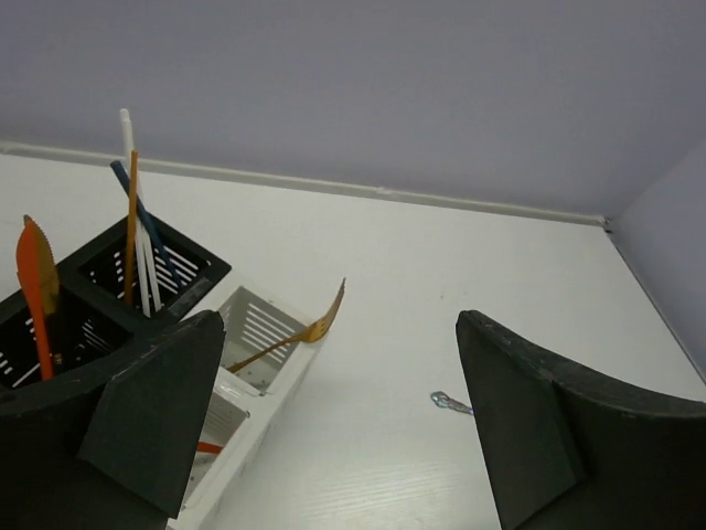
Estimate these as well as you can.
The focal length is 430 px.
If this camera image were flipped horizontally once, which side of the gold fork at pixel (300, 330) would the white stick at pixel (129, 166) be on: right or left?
right

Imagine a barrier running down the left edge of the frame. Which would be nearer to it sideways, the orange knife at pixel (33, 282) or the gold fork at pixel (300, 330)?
the orange knife

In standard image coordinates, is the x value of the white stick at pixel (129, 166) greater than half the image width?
no

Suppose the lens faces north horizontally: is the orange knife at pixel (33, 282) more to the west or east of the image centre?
west

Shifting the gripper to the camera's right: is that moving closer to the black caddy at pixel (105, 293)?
no

